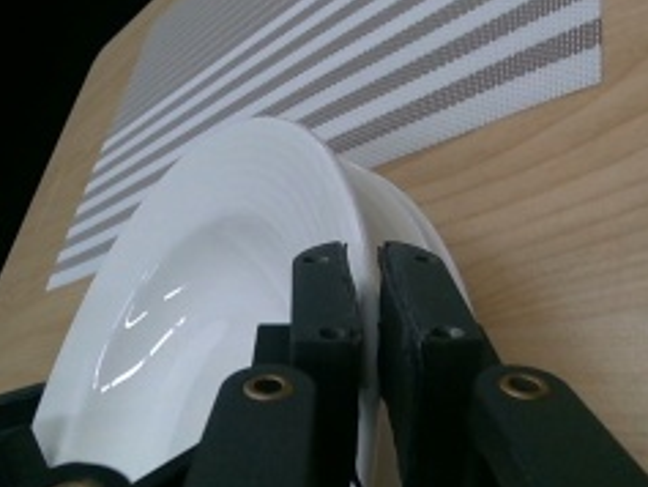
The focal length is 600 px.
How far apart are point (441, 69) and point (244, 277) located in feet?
0.367

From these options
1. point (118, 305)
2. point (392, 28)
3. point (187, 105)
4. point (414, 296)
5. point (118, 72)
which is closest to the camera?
point (414, 296)

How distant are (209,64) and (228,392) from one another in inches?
15.77

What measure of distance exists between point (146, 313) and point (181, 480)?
0.179 metres

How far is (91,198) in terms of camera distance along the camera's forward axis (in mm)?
508

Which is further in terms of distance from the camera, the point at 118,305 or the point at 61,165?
the point at 61,165

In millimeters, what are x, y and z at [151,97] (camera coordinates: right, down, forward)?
(-146, -124, 502)

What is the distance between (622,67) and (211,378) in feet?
0.553

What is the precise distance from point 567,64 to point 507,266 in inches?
2.75

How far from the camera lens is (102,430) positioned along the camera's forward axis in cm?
23.2

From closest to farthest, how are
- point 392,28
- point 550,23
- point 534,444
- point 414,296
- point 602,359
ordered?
point 534,444
point 414,296
point 602,359
point 550,23
point 392,28

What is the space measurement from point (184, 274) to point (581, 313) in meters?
0.142

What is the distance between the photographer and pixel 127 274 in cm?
24.1

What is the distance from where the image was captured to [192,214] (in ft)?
0.721

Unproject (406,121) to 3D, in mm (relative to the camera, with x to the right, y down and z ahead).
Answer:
(32, -48, 238)

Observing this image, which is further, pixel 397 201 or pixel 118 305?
pixel 118 305

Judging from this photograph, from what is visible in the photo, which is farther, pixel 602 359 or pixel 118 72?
pixel 118 72

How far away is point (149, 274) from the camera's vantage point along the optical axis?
0.769 feet

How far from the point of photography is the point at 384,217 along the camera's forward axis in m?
0.150

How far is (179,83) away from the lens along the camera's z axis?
0.466 m

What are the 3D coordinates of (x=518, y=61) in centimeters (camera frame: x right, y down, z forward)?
(6.7, -6.3, 20.8)

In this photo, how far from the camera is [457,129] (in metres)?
0.215

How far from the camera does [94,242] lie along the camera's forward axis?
453 millimetres
